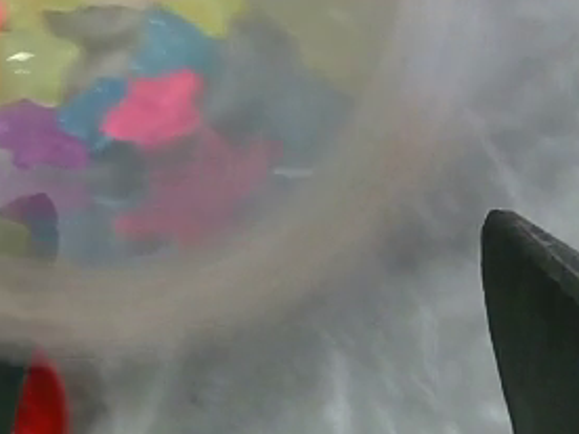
[INFO] the spot at x=252, y=409 distance from viewpoint (inches): 8.1
[INFO] estimated depth of the spot at x=397, y=189 (inches): 8.0
[INFO] estimated depth of the spot at x=147, y=254 (inches): 7.5
[INFO] the spot at x=496, y=22 distance from lens (inches): 7.9
[INFO] d(the spot at x=294, y=269, the spot at x=252, y=409) (inches): 1.4
